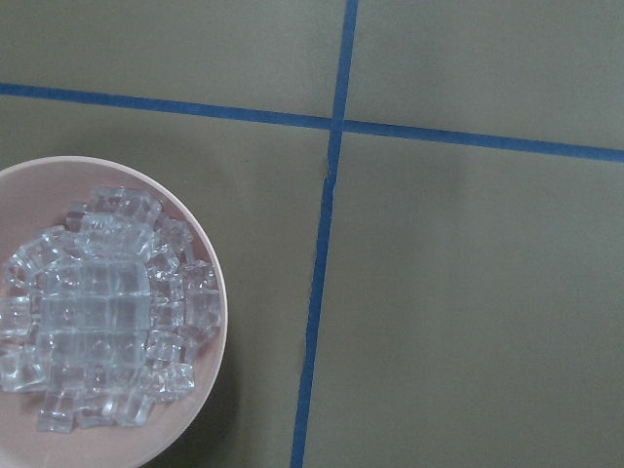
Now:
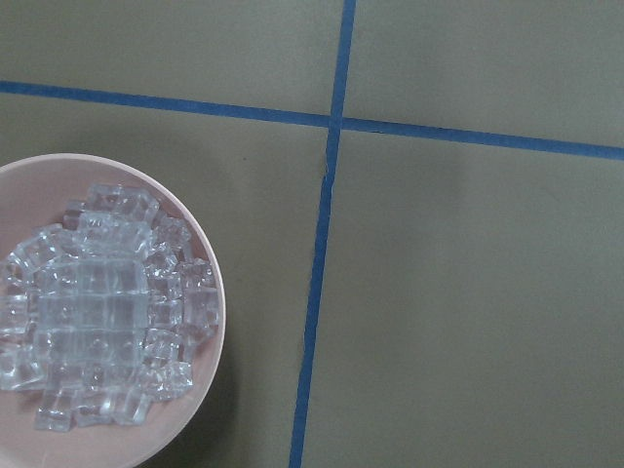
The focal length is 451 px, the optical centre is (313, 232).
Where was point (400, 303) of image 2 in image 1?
[401, 305]
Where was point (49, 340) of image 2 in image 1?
[51, 342]
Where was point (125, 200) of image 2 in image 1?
[127, 202]
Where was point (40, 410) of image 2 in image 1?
[42, 412]
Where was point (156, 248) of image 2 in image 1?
[158, 250]
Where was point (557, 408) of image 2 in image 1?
[558, 410]
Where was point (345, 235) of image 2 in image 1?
[347, 237]
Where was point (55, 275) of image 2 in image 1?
[57, 277]
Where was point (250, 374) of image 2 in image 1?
[251, 376]
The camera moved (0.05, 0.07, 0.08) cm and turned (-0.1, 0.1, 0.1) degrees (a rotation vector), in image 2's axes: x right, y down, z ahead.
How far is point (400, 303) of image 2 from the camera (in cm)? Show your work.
Match in image 1: (401, 305)
Lens distortion: small
With the camera's turn undone = (401, 305) rotated by (0.1, -0.1, -0.1) degrees = (400, 304)
Shift in y = 304 − 303 = 1 px, too small to triangulate
Depth ≈ 36.8 cm
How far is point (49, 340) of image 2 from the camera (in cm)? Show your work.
Match in image 1: (51, 342)
Lens distortion: small
With the camera's turn undone = (51, 342) rotated by (0.1, -0.1, -0.1) degrees = (50, 342)
Shift in y = 342 − 340 = 2 px, too small to triangulate
Depth ≈ 31.0 cm
